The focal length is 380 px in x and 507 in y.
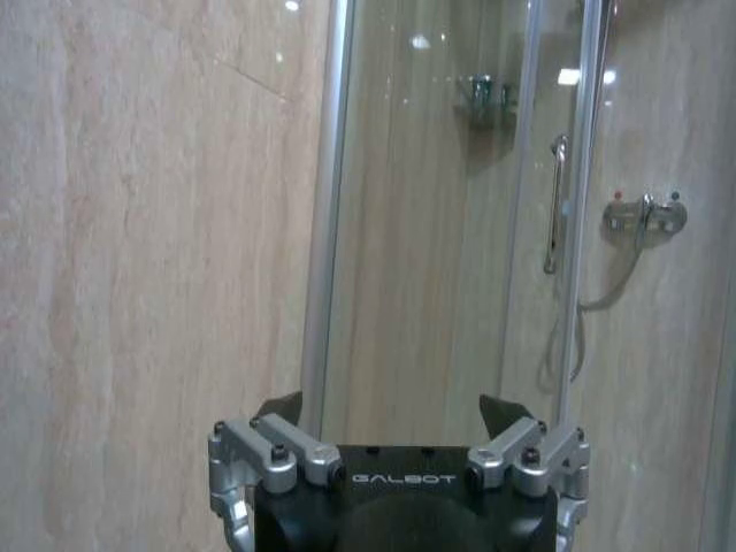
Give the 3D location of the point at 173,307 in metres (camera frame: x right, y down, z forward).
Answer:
(-0.307, 0.034, 0.571)

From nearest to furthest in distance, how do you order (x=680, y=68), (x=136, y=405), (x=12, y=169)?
(x=12, y=169) < (x=136, y=405) < (x=680, y=68)

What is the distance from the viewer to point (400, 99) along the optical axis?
60.1 cm

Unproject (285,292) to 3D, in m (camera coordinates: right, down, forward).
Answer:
(-0.176, 0.022, 0.748)

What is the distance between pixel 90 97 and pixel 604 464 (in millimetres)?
1413

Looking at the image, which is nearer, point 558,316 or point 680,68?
point 558,316

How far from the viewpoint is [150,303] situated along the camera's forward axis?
544mm

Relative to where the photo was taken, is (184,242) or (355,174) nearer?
(184,242)

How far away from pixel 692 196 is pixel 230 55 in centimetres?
125.5

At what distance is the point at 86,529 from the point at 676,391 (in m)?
1.398

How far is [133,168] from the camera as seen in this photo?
0.515 m

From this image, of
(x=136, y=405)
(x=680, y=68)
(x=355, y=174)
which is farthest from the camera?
(x=680, y=68)

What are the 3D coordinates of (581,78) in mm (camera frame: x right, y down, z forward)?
(326, -235, 593)

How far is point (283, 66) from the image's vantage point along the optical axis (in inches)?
27.91

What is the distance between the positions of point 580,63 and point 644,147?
0.749m

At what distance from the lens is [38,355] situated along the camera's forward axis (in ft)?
1.466

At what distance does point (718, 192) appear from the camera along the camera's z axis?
1063 mm

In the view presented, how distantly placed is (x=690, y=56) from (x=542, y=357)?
1.003m

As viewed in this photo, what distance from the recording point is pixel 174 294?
0.571 m

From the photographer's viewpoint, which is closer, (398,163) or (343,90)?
(398,163)

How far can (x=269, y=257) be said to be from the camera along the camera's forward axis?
71.1cm

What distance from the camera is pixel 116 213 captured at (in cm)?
50.2

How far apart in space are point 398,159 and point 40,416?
1.765 ft
